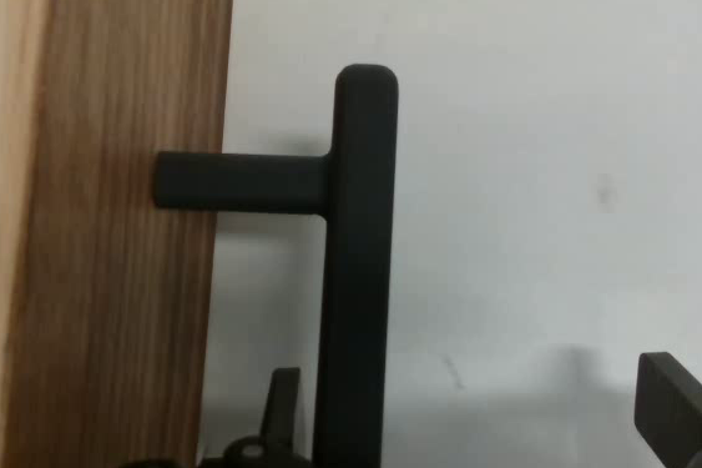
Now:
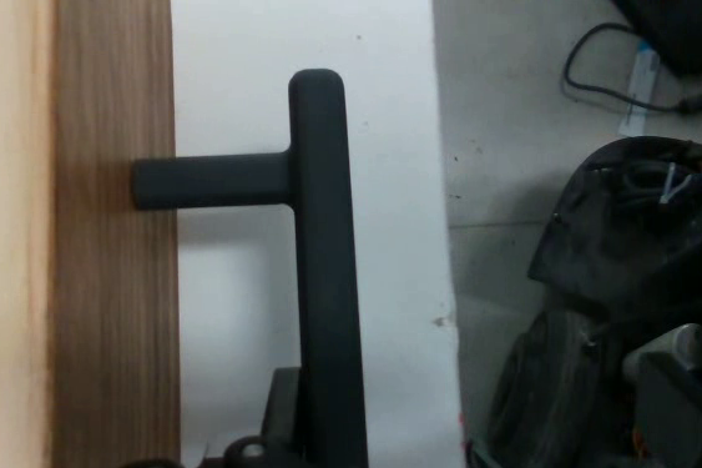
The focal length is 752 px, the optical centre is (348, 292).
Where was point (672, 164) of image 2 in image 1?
out of view
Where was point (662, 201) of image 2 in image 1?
out of view
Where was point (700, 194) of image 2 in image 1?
out of view
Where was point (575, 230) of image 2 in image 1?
out of view
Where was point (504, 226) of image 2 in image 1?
out of view
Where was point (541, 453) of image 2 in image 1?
out of view
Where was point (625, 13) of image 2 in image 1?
out of view
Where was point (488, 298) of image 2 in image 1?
out of view
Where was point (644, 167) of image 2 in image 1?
out of view
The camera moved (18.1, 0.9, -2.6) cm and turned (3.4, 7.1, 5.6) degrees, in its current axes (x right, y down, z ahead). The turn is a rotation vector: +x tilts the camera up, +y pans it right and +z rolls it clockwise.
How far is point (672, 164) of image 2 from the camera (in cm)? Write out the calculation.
In image 1: out of view, so can't triangulate
Depth ≈ 66.6 cm
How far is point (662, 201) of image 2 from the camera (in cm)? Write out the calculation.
In image 1: out of view, so can't triangulate
Depth ≈ 66.0 cm
